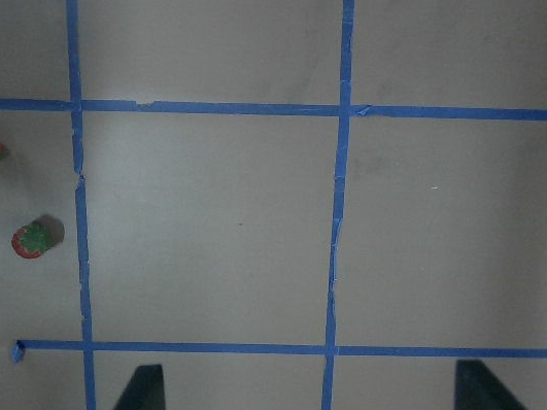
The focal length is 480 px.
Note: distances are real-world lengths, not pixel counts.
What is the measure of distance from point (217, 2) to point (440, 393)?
0.440 meters

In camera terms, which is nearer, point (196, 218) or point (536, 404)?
point (196, 218)

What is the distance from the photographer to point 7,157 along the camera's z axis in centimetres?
44.3

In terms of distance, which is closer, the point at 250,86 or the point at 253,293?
the point at 250,86

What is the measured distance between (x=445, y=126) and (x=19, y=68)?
0.391 m

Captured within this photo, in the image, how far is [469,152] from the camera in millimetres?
447

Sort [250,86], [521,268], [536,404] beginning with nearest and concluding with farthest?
[250,86] → [521,268] → [536,404]

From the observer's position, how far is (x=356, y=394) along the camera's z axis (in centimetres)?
49.6

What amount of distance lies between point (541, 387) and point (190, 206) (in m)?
0.406

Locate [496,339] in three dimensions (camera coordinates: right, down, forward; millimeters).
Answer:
(225, 136, 486)

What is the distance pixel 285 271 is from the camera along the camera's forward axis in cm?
46.8

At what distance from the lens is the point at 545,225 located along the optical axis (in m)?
0.462

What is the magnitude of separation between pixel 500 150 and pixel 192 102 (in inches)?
11.38

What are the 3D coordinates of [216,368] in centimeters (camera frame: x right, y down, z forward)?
(-5.8, 16.6, 48.7)

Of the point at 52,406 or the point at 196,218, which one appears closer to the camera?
the point at 196,218

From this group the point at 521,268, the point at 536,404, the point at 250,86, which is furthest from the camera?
the point at 536,404

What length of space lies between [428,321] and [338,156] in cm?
19.1

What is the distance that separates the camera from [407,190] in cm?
45.4

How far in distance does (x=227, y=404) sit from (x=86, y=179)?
267 mm

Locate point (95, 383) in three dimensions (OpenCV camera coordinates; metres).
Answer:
(-0.182, 0.183, 0.489)

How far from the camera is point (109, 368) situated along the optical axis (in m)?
0.485

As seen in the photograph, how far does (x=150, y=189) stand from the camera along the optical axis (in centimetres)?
45.0

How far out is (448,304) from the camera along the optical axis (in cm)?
47.7
